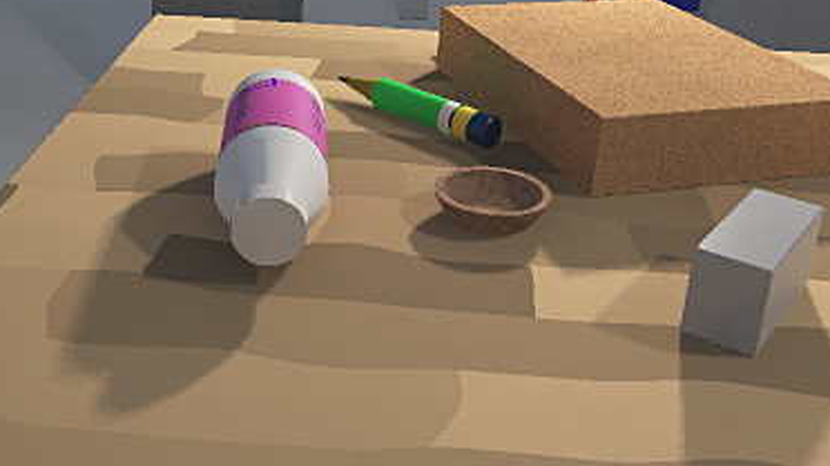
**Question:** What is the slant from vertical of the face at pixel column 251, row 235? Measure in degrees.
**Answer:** About 0°.

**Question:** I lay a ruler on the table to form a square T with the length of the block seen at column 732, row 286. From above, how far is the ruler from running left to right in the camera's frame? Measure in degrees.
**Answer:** About 31°.

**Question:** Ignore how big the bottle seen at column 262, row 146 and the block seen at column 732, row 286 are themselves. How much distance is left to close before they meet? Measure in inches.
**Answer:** About 6 in.

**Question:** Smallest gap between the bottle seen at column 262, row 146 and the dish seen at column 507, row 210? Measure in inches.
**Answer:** About 2 in.

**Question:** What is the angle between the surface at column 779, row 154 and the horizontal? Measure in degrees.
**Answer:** About 90°.

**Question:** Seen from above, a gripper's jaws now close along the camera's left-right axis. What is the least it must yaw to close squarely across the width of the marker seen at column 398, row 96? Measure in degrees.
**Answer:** About 50°.

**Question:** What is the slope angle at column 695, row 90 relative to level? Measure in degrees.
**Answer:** About 0°.

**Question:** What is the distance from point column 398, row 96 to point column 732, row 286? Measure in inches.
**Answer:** About 10 in.

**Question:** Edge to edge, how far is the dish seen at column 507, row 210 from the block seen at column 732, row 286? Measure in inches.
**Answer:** About 3 in.

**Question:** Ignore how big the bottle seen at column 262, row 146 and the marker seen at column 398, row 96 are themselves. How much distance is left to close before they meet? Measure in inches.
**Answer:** About 3 in.

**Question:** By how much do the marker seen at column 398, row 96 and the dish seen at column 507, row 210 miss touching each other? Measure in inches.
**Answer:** About 2 in.

